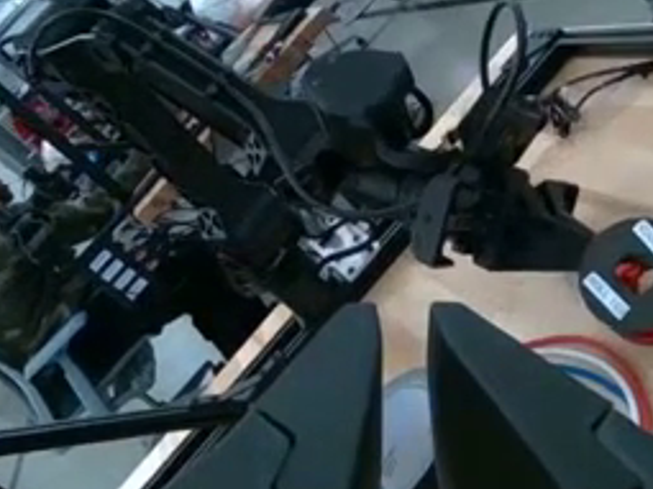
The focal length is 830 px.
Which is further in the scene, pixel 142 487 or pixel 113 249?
pixel 113 249

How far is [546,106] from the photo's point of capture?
76.7cm

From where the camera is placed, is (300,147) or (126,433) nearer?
(300,147)

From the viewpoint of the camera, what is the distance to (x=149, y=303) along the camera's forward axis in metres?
2.379

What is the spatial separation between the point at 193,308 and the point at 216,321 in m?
0.076

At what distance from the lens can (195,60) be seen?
0.645 m

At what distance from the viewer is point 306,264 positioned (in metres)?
0.841

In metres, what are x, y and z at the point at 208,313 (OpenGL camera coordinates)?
(-0.342, -0.195, -2.425)

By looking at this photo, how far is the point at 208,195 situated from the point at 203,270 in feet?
5.519

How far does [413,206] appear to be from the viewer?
22.78 inches

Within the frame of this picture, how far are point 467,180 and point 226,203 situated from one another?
0.295m

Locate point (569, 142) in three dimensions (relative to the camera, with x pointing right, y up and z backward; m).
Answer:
(0.218, 0.093, -0.734)

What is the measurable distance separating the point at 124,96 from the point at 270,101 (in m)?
0.146

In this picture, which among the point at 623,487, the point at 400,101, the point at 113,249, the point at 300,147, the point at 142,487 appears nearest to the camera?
the point at 623,487

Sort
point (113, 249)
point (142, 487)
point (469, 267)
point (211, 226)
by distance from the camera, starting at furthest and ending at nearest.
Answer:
point (113, 249) → point (142, 487) → point (211, 226) → point (469, 267)

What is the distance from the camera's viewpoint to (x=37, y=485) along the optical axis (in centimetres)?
356.3

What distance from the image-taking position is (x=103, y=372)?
245.6 centimetres

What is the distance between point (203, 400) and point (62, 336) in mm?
1665

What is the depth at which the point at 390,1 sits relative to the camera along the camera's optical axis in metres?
4.789

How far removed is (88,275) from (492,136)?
6.502ft

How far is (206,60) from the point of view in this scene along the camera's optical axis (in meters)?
0.647

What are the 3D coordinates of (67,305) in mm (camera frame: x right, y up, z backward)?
(-758, -175, -2445)
